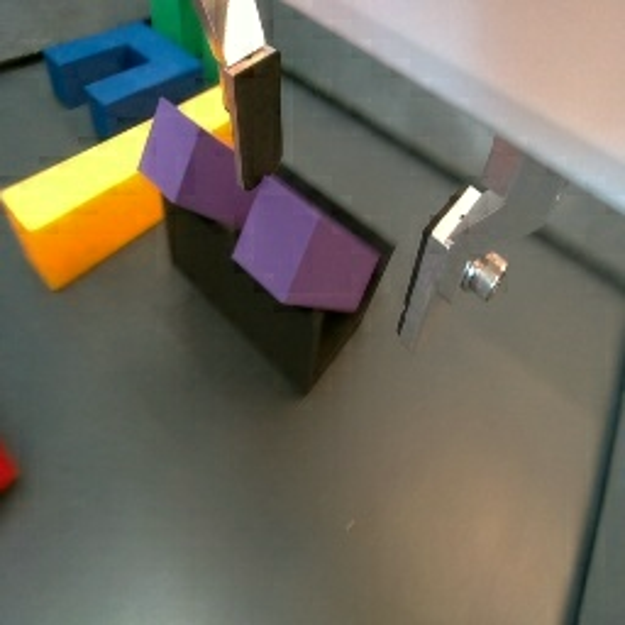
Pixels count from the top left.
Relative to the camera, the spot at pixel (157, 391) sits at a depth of 8.3 inches.
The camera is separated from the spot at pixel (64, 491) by 7.0 inches.
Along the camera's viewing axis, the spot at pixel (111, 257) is 10.2 inches out.
